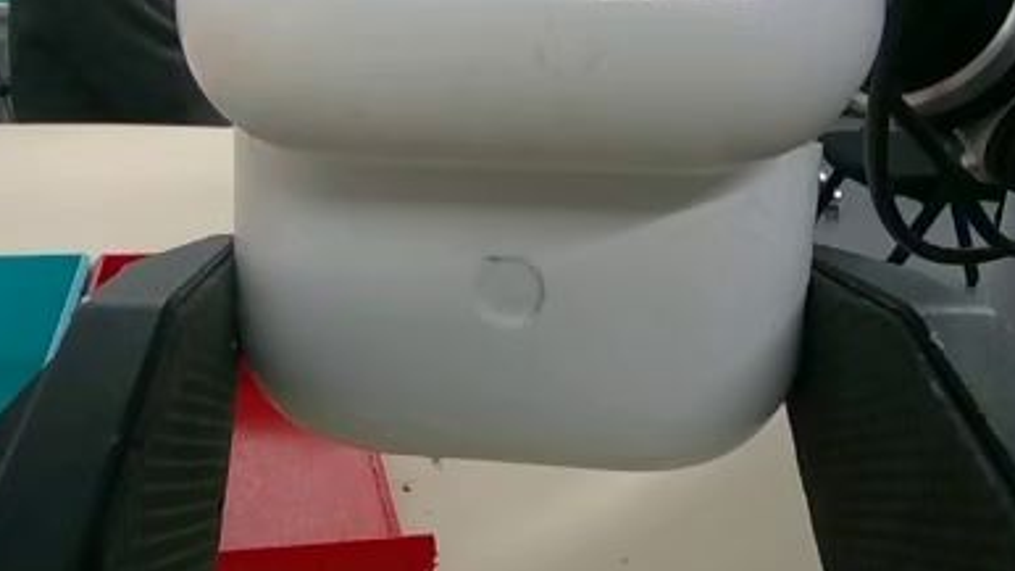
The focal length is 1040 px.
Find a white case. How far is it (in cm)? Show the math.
Pixel: (524, 190)
Edges: (234, 169), (812, 173)
Span in the image = sqrt((812 - 234)^2 + (173 - 169)^2) = 578 px
Physical span ≈ 5.0 cm
Distance from the camera = focal length * physical span / span in the image = 1040 * 5.0 / 578 = 9.0 cm
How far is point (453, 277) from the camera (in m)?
0.087
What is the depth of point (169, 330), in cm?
7.9
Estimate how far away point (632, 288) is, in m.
0.084
